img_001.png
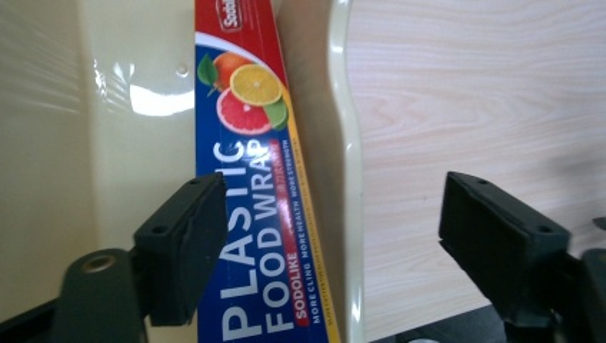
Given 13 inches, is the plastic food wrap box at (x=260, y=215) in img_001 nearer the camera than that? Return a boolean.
True
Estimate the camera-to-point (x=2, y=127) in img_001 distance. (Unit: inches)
5.5
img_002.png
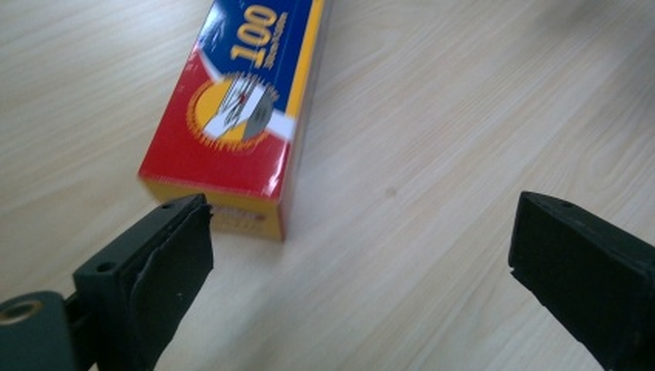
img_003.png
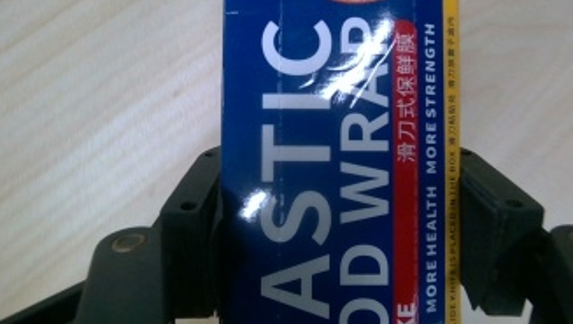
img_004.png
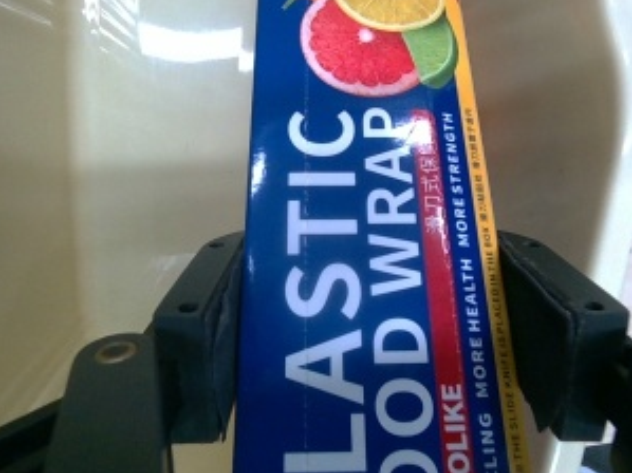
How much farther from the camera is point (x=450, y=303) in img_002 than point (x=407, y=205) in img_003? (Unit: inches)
3.3
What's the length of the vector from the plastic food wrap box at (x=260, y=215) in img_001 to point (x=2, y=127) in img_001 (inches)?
4.9
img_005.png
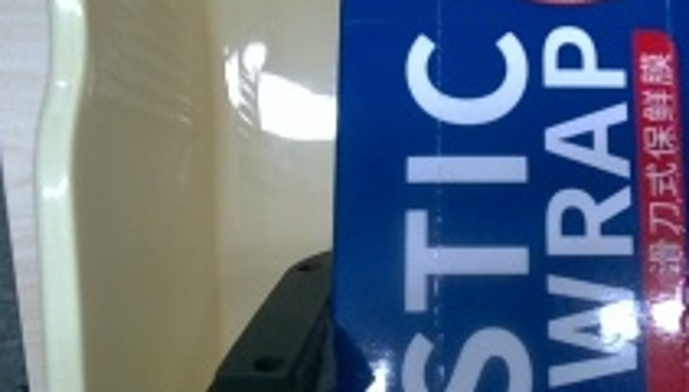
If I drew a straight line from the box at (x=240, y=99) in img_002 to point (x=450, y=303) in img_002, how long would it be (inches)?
5.5
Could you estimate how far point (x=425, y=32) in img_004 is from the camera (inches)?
4.1
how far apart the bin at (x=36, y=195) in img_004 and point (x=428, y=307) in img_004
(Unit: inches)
6.1
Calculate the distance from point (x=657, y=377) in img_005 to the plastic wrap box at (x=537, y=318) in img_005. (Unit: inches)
0.6
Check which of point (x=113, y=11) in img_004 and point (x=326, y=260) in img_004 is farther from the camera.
point (x=113, y=11) in img_004
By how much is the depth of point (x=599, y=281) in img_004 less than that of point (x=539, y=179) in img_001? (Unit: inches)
12.7
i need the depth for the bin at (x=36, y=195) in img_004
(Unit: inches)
6.8
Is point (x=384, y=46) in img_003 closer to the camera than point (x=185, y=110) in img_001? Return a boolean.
True
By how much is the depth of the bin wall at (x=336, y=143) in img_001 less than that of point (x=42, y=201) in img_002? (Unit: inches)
0.9
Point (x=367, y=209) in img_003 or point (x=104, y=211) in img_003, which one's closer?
point (x=367, y=209) in img_003
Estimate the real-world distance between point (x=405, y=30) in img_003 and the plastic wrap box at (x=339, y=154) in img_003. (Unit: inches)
1.3
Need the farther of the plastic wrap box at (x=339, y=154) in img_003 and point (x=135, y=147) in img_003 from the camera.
point (x=135, y=147) in img_003
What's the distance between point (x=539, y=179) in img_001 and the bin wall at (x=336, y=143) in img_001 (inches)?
15.5
